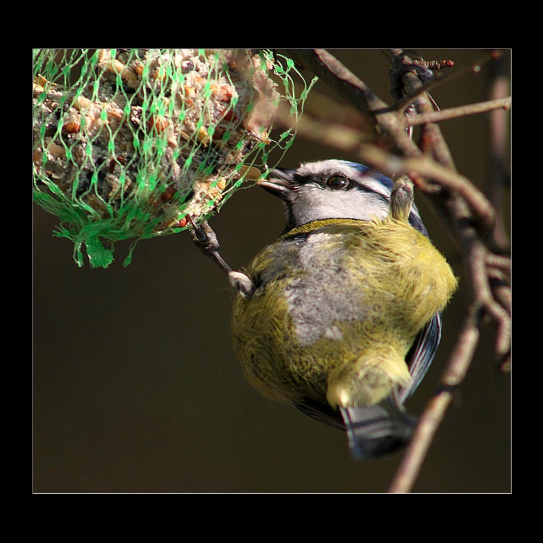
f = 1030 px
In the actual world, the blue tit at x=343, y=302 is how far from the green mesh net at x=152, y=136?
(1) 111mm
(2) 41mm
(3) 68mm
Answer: (3) 68mm
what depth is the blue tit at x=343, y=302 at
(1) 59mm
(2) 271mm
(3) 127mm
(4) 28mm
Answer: (2) 271mm
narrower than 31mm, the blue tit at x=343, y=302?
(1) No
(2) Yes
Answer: (1) No
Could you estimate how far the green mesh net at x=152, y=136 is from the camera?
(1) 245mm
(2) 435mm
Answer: (1) 245mm
